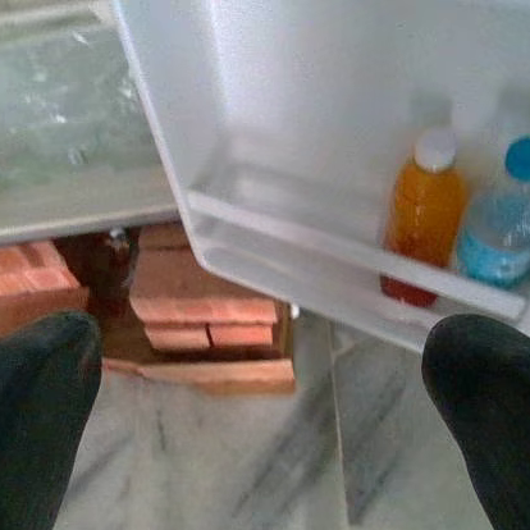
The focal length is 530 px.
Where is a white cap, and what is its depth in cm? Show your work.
Location: (434, 150)
Edges: (435, 128), (435, 172)
Apparent span = 172 - 128 = 44 px
True span: about 3.2 cm
Depth = focal length * true span / apparent span = 530 * 3.2 / 44 = 38.5 cm
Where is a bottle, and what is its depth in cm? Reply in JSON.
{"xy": [508, 220], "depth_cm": 38.3}
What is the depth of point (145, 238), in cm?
78.5
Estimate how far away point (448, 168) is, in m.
0.393
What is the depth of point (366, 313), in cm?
52.1
